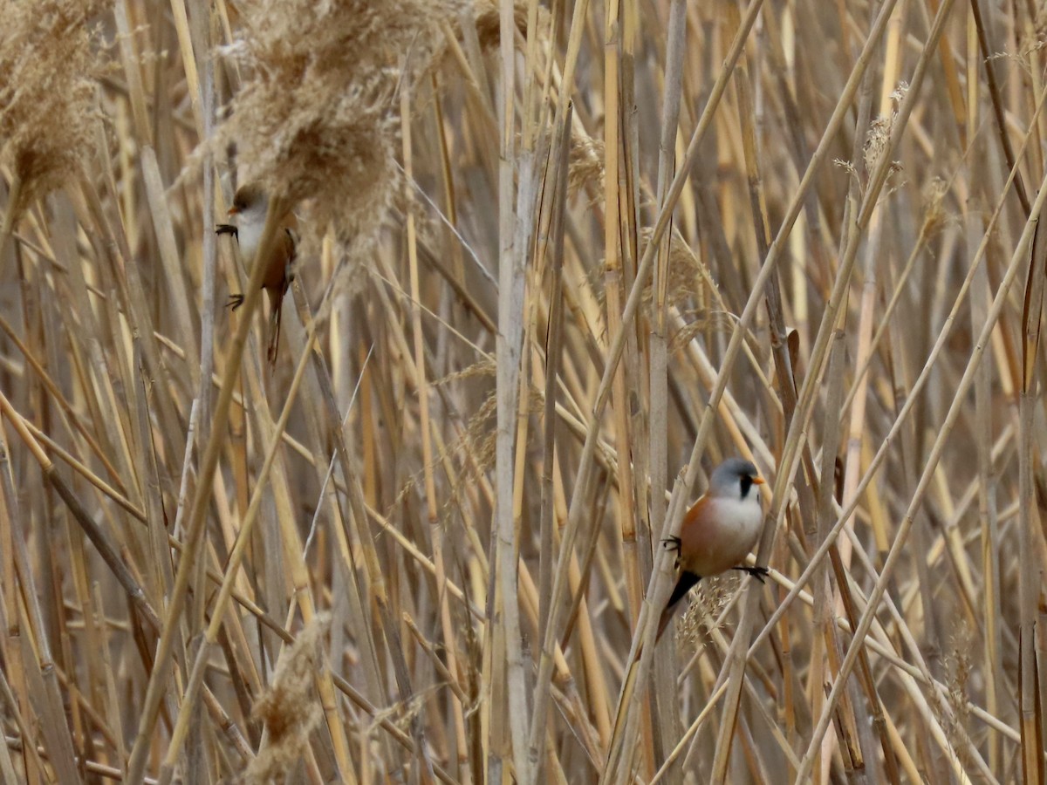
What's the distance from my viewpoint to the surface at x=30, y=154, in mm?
874 mm
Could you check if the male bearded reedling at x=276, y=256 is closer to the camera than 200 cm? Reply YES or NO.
YES
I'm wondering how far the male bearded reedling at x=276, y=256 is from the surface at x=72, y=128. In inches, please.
12.6 in
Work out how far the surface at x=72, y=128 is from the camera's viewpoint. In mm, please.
885 mm
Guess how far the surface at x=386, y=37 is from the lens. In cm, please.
79.0 cm
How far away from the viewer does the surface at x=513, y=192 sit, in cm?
99.6 cm
